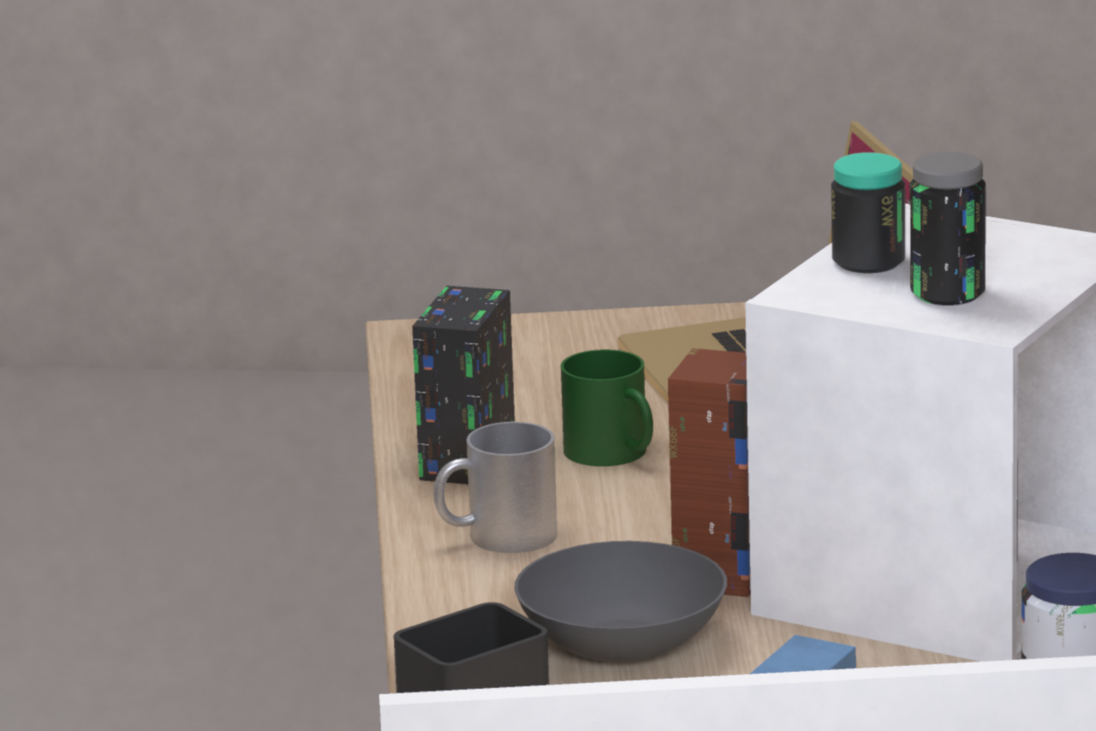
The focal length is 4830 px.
Q: What distance is there between the mug at 506,487 and the box at 711,461? Measure in m. Digits only.
A: 0.23
Q: What depth does the camera see the box at 711,461 at? Measure in m. Digits only.
A: 4.36
Q: Say how far the jar at 868,213 is from point 825,230. Measure in m. Digits only.
A: 2.69
Q: please estimate depth for the jar at 868,213
Measure in m. Digits only.
A: 4.28
Q: How far off is point 500,546 from point 662,395? Measure in m. Digits only.
A: 0.40
Q: What's the camera depth reading for the mug at 506,487? Measure in m. Digits only.
A: 4.48
